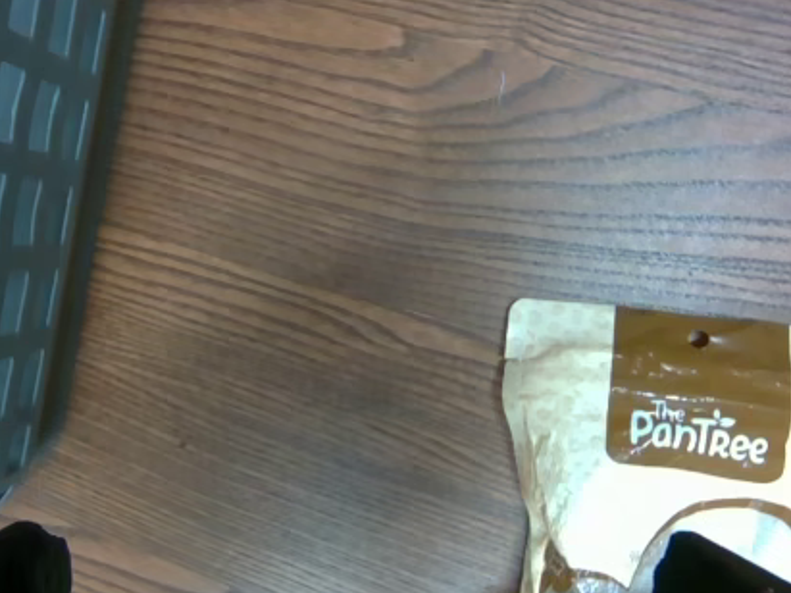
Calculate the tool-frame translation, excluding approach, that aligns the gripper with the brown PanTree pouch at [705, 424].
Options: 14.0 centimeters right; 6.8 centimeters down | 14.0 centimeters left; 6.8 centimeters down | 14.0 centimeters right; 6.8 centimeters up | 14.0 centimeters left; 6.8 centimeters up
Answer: 14.0 centimeters right; 6.8 centimeters down
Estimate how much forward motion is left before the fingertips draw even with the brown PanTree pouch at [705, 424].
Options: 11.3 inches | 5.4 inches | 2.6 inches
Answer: 5.4 inches
